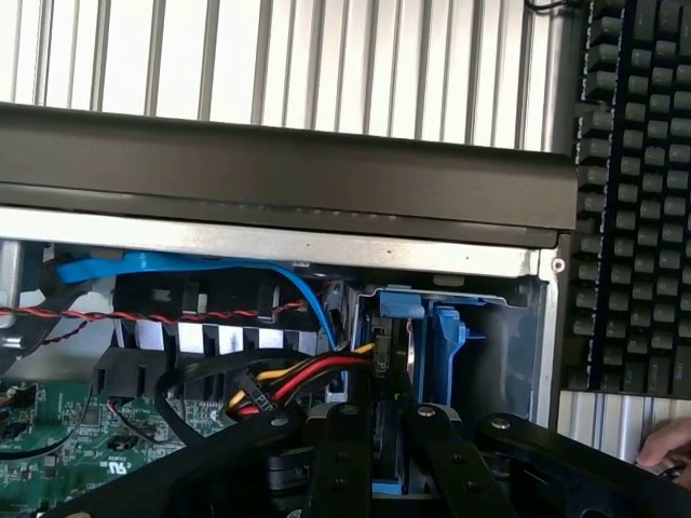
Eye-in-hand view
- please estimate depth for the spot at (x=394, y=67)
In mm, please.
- Maybe 333mm.
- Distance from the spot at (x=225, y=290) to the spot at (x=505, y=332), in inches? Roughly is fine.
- I get 5in.
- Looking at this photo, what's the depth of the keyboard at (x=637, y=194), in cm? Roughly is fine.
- The camera is 30cm from the keyboard at (x=637, y=194).
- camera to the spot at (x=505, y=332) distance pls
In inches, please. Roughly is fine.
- Close to 8in.
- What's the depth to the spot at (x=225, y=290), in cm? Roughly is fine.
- Depth: 21cm.
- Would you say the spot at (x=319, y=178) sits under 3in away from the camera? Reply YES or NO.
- NO
